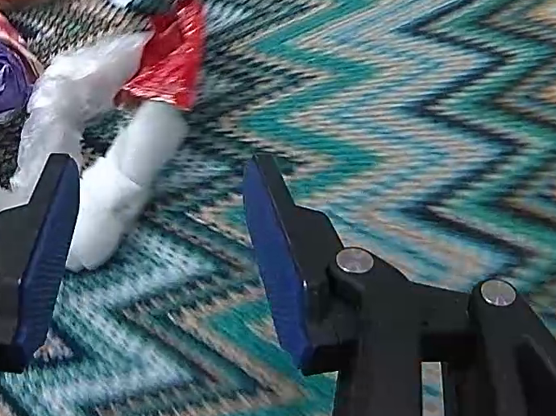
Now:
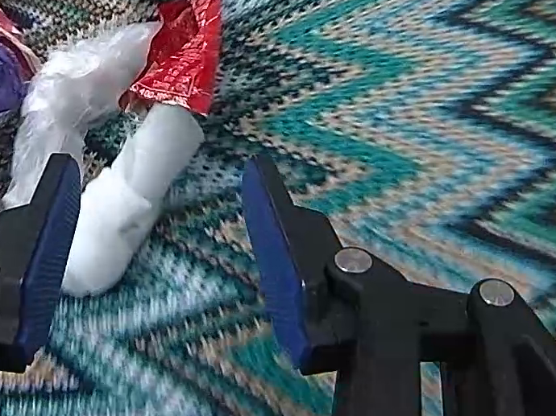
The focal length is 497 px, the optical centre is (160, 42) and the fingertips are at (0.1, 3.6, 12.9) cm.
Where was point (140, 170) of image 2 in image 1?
[131, 159]
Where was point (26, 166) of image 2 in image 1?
[31, 155]
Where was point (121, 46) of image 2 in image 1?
[116, 53]
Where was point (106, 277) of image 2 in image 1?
[99, 254]
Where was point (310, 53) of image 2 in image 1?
[285, 61]
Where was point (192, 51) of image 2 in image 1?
[179, 57]
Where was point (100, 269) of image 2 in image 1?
[94, 247]
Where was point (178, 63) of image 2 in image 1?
[166, 66]
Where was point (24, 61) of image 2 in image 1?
[29, 66]
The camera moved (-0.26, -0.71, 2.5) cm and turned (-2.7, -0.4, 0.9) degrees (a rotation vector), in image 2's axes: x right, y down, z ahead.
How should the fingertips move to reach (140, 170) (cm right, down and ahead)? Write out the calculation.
Same point in image 1: (131, 159)
Lens distortion: small
Corrected for the turn = (131, 159) rotated by (2.7, 0.4, -0.9) degrees = (136, 135)
Shift in y = 135 − 170 = -35 px
Pixels from centre = 135 − 42 = 93 px
Depth = (focal length × move down − pixels from centre × move ahead) ÷ shift = (497 × (-0.71) − 93 × 2.5) ÷ (-35) = (-352.87 − 232.5) ÷ (-35) = -585.37 ÷ (-35) = 16.7 cm
Right of the camera = (x − centre x) × depth ÷ focal length = (140 − 160) × 16.7 ÷ 497 = -0.7 cm
Down from the camera = (y − centre y) × depth ÷ focal length = (170 − 42) × 16.7 ÷ 497 = 4.3 cm
Offset = (right, down, depth) − fingertips = (-0.7, 4.3, 16.7) − (0.1, 3.6, 12.9) = (-0.8, 0.7, 3.8) cm
Would closing now pinch that exact spot? no
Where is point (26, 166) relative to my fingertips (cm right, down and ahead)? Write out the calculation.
Same point in image 1: (31, 155)
Lens distortion: small
Corrected for the turn = (31, 155) rotated by (2.7, 0.4, -0.9) degrees = (38, 132)
Shift in y = 132 − 166 = -34 px
Pixels from centre = 132 − 42 = 90 px
Depth = (focal length × move down − pixels from centre × move ahead) ÷ shift = (497 × (-0.71) − 90 × 2.5) ÷ (-34) = (-352.87 − 225) ÷ (-34) = -577.87 ÷ (-34) = 17.0 cm
Right of the camera ≈ -4.8 cm
Down from the camera ≈ 4.5 cm
Offset = (right, down, depth) − fingertips = (-4.8, 4.5, 17.0) − (0.1, 3.6, 12.9) = (-4.9, 0.9, 4.1) cm
Would closing now pinch that exact spot? no
